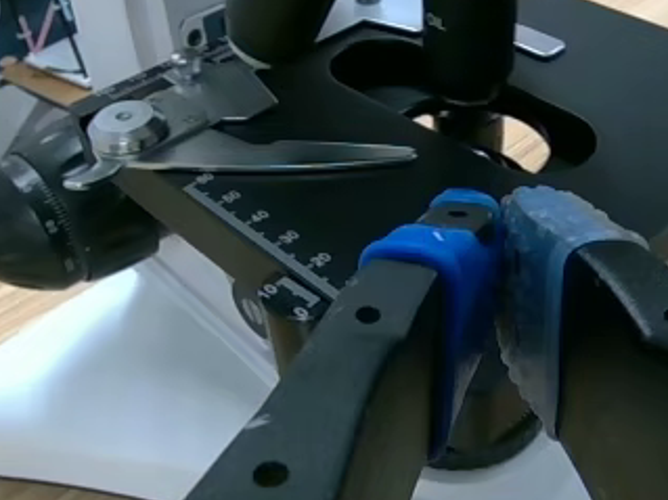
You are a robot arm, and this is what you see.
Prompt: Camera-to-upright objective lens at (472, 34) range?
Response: The upright objective lens at (472, 34) sits about 18.3 cm away.

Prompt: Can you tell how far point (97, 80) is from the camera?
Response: Approximately 27.0 cm.

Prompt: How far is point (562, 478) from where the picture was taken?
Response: It's roughly 25.7 cm from the lens.

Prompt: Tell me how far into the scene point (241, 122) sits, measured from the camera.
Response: That's 20.3 cm.

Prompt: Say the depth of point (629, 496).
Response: It's 9.5 cm away.

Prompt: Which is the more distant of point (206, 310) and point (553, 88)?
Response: Point (206, 310), I'd say.

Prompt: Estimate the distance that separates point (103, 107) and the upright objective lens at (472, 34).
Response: 9.6 cm or so.

